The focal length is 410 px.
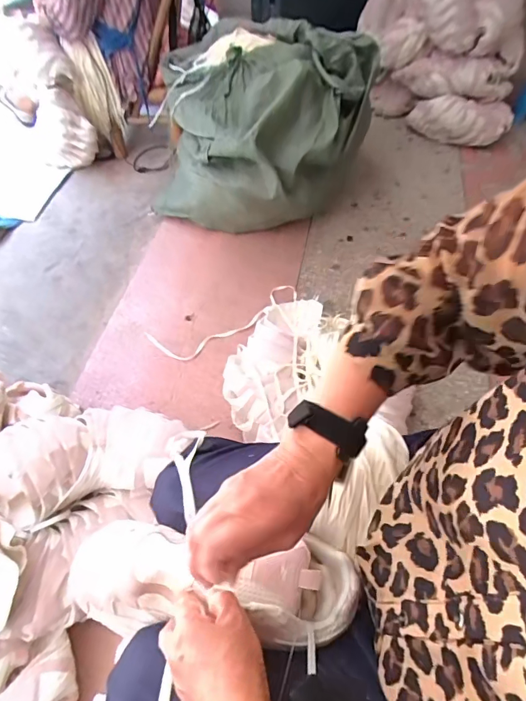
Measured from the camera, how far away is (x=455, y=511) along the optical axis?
0.869 ft

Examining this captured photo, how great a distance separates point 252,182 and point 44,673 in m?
1.165

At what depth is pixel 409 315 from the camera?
0.310m

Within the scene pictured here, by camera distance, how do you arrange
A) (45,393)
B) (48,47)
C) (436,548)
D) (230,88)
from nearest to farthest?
(436,548)
(45,393)
(230,88)
(48,47)

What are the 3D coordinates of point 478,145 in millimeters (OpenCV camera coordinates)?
(949, -899, 1803)

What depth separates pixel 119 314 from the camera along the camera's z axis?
1.207 meters

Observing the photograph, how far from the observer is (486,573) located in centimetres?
24.2

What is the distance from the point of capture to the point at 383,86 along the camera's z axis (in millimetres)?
1932

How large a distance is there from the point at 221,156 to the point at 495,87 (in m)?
1.346

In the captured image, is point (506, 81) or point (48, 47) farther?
point (506, 81)

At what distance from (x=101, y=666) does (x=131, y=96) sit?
1.721 metres

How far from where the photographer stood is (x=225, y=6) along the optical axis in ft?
6.040

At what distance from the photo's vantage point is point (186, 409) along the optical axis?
3.337 feet

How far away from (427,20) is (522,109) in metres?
0.572

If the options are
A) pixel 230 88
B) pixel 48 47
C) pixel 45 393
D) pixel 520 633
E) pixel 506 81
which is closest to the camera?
pixel 520 633

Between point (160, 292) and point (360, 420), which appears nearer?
point (360, 420)

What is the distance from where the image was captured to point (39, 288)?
1346 mm

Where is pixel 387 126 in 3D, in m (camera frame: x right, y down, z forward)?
(0.622, -1.116, 2.059)

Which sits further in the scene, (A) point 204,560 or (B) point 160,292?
(B) point 160,292

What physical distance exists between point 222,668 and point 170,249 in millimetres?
1262

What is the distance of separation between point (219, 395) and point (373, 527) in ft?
2.245

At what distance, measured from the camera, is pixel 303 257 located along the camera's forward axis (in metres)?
1.350

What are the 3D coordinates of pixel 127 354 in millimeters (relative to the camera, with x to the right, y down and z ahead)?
(-364, 13, 1125)
